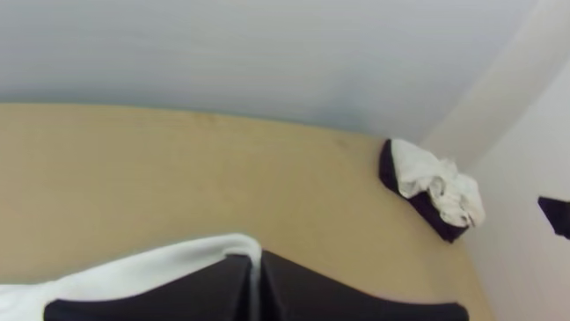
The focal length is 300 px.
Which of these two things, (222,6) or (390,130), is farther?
(390,130)

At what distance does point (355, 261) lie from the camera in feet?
1.522

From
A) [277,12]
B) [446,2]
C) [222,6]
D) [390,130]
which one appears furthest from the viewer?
[390,130]

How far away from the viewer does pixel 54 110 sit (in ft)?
1.183

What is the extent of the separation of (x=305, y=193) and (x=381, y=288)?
8.13 inches

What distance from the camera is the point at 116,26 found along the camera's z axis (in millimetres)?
358

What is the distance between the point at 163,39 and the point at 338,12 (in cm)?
30.8

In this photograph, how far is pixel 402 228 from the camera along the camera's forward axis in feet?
1.918

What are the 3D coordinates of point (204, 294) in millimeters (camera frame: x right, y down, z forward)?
(-16, 27, 56)

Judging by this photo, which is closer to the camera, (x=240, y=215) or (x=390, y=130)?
(x=240, y=215)

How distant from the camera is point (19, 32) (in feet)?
0.893

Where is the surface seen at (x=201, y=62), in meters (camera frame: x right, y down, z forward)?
(-0.136, -0.167, 0.476)

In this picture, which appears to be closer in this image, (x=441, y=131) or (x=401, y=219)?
(x=401, y=219)

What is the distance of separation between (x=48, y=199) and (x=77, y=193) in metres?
0.040

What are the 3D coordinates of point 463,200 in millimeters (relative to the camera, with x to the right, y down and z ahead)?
(418, 84, 616)

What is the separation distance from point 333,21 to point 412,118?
0.539 meters

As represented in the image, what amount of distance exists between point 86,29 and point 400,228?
658mm

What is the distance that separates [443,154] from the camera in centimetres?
135.7

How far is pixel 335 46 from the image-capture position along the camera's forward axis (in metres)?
0.566

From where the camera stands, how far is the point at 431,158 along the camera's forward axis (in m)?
0.657

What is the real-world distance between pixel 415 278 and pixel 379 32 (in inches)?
19.48

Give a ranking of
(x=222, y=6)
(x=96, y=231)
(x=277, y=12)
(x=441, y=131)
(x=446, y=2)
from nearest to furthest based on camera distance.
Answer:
(x=96, y=231) < (x=222, y=6) < (x=277, y=12) < (x=446, y=2) < (x=441, y=131)

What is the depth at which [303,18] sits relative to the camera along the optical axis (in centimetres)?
48.7
